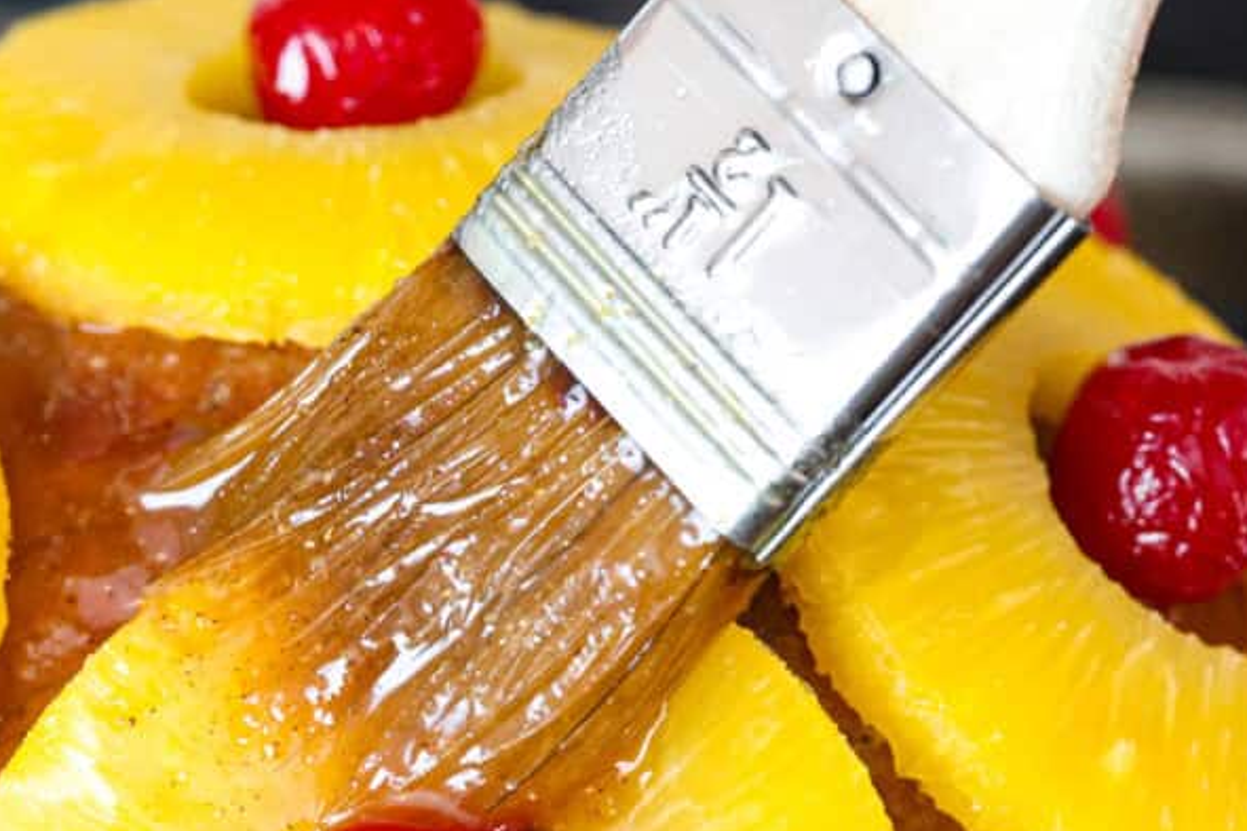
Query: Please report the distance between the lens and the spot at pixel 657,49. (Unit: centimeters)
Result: roughly 30.3 cm
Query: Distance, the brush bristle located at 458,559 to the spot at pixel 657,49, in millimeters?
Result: roughly 44 mm
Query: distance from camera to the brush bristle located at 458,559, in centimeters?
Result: roughly 31.6 cm
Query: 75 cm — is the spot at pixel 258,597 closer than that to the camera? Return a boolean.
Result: true
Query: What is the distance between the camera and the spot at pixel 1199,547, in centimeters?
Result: roughly 34.2 cm
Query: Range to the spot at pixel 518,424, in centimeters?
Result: roughly 31.4 cm
